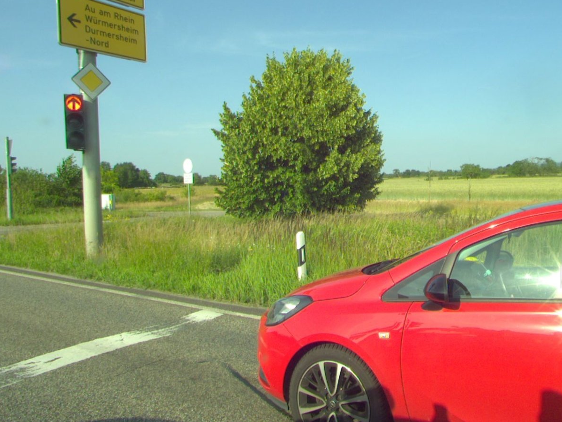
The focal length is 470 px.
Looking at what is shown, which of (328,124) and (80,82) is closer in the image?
(80,82)

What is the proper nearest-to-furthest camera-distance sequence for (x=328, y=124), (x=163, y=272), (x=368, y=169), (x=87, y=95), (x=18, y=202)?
(x=163, y=272), (x=87, y=95), (x=328, y=124), (x=368, y=169), (x=18, y=202)

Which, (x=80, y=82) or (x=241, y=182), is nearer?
(x=80, y=82)

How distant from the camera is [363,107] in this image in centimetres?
1849

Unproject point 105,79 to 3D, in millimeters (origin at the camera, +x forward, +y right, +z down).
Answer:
(10835, -3883, -2848)

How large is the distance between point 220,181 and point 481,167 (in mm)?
27398

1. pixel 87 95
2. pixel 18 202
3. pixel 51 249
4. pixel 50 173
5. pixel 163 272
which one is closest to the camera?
pixel 163 272

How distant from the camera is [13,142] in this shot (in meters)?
24.6

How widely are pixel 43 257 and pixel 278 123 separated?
9224 millimetres

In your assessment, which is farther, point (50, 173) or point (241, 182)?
point (50, 173)

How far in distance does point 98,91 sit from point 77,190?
23311mm

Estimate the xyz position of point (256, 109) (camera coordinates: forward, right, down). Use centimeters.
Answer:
(1790, -91, -373)

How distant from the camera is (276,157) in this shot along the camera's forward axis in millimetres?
17574

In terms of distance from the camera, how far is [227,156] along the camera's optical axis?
19868mm

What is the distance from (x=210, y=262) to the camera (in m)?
8.48

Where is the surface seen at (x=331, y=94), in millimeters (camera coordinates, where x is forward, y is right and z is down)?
(18225, 2019, -4454)

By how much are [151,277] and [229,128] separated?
10938mm

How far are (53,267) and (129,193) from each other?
5925cm

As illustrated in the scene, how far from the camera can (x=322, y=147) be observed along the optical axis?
58.6ft

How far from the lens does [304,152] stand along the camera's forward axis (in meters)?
17.1

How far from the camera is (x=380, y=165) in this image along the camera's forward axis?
1890 cm

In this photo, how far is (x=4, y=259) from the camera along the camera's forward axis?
11088 mm

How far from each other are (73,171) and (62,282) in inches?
1017
